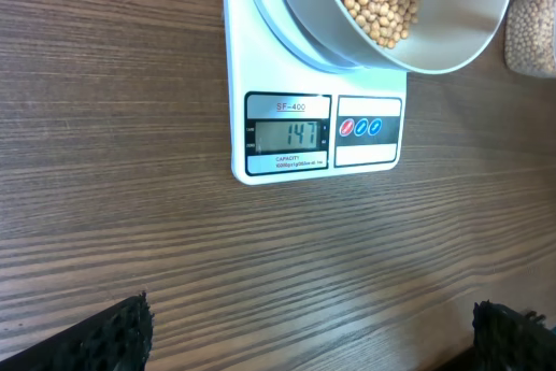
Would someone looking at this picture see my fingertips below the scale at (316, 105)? yep
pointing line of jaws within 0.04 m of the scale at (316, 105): yep
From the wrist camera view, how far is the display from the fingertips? 0.166 m
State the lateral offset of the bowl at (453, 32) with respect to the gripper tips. right by 0.090 m
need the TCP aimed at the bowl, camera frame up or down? up
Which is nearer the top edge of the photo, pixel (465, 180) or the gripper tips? pixel (465, 180)
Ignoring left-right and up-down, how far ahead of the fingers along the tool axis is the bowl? 0.189 m
